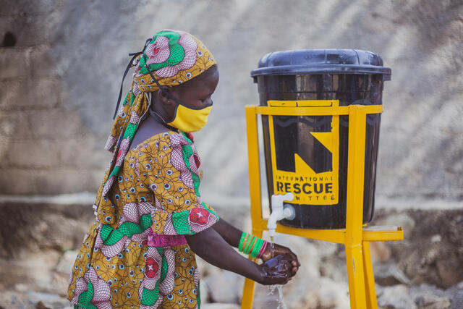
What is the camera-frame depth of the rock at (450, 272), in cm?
303.1
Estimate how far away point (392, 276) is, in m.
3.104
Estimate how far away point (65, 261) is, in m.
3.611
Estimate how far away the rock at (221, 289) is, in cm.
317.8
